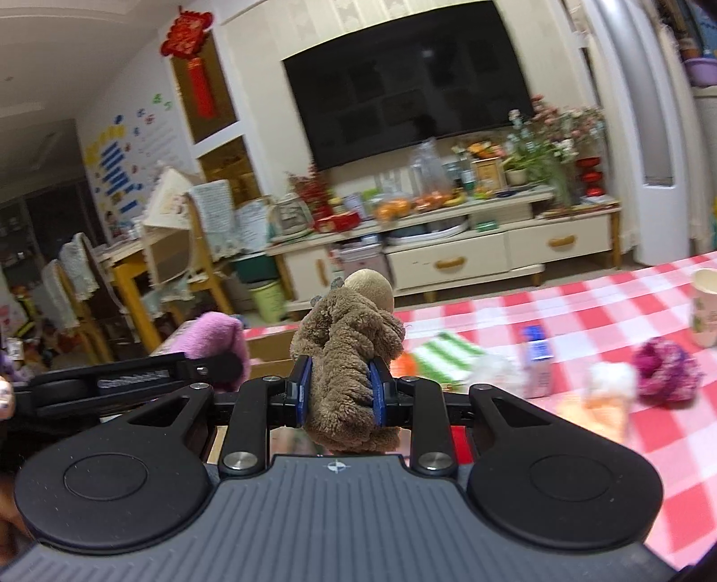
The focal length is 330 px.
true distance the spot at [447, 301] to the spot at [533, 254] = 438 millimetres
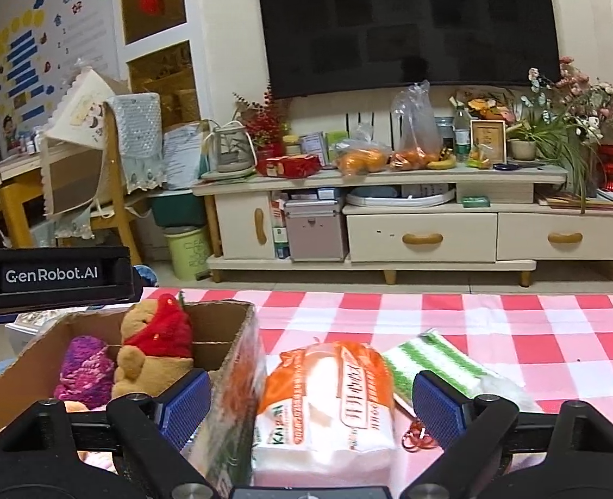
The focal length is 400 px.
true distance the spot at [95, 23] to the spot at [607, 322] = 2432 millimetres
